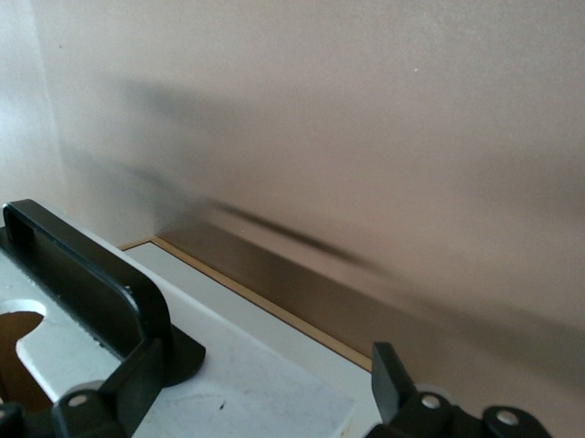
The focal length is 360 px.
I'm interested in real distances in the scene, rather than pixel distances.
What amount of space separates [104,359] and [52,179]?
1.814 ft

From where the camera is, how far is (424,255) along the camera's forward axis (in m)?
0.224

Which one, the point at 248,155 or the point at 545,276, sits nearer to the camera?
the point at 545,276

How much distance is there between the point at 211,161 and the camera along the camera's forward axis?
1.060ft

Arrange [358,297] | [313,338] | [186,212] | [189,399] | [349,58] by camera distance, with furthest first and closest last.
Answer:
1. [186,212]
2. [313,338]
3. [358,297]
4. [349,58]
5. [189,399]

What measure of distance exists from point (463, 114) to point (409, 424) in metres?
0.157

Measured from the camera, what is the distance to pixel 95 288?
0.192 m

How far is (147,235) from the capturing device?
1.446ft

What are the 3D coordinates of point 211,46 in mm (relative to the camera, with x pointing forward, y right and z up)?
(283, -67, 140)

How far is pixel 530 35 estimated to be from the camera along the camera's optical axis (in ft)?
0.529

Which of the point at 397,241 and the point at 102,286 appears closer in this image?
the point at 102,286

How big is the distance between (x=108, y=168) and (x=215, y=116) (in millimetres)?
228

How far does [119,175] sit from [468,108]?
1.323ft

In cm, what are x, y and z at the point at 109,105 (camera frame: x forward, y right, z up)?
(40.8, -21.6, 13.4)

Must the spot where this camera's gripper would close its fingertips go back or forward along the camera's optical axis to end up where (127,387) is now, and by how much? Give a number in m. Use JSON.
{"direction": "back", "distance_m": 0.047}

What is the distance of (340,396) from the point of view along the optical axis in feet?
0.480

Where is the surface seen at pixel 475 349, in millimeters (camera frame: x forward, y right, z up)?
(221, 114, -81)

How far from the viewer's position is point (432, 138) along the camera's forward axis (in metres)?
0.200

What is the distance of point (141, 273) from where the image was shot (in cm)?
15.8

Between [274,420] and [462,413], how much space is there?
6.8 centimetres

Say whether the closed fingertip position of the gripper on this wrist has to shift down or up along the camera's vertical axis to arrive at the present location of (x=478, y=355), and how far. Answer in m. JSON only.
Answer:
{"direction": "down", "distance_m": 0.026}

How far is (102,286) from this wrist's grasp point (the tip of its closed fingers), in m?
0.103

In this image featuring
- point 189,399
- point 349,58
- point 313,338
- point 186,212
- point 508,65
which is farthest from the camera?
point 186,212

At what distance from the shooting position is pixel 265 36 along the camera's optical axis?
0.249m

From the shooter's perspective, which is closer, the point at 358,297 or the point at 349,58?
the point at 349,58

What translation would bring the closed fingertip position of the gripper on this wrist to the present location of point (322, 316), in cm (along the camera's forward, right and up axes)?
(13.1, 3.4, -2.0)

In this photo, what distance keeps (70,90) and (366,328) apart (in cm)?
46.9
